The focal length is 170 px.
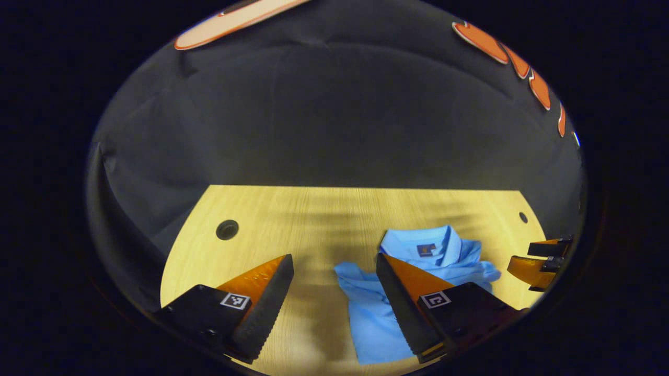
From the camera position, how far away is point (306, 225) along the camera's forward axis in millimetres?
309

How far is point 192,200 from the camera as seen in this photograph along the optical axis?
34.3 centimetres

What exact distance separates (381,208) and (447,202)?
17.7 cm

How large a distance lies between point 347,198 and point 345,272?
0.180 m

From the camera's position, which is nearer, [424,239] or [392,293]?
[392,293]

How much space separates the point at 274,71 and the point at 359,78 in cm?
11.3

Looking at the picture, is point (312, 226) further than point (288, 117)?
Yes

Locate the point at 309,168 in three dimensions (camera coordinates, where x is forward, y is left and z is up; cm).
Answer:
(31.3, 4.8, 5.1)

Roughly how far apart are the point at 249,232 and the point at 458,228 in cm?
43.8

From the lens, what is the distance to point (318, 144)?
0.868 feet

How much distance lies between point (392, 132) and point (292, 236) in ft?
0.878

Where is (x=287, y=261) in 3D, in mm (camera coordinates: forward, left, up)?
(131, 41, -69)

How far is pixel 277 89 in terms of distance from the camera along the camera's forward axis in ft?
0.586

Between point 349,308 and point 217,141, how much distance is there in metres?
0.393

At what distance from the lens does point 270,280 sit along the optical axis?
0.097 metres

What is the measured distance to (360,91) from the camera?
18.3cm

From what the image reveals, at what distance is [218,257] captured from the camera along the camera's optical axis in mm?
239

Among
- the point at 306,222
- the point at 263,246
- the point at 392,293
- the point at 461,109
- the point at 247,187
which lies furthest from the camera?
the point at 247,187

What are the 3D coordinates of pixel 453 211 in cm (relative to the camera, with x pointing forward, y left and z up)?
(31.7, -27.8, -5.1)

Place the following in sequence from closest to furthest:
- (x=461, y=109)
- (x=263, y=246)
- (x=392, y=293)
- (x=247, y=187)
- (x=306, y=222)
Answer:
1. (x=392, y=293)
2. (x=461, y=109)
3. (x=263, y=246)
4. (x=306, y=222)
5. (x=247, y=187)

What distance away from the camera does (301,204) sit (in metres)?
0.348

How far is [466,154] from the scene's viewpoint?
0.265 meters

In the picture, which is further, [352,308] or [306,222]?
[306,222]
